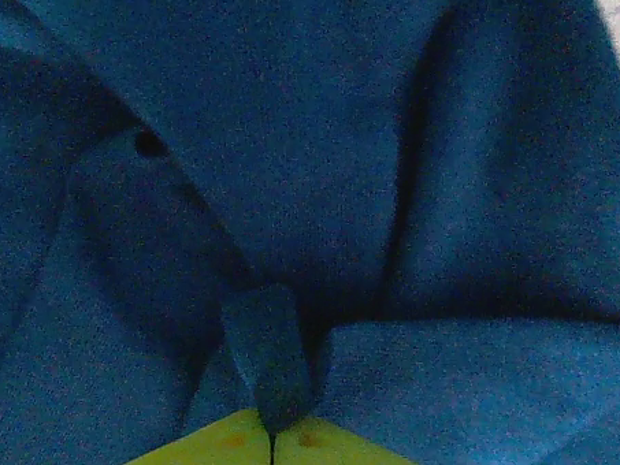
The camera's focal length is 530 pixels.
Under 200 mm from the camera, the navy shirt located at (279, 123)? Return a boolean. true
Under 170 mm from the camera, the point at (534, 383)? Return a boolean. true
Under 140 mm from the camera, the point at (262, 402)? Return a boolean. true
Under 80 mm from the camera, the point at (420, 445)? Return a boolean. false
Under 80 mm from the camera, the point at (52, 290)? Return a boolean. false
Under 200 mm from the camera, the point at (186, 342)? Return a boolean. true
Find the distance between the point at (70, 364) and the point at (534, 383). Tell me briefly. They're about 104 mm apart.
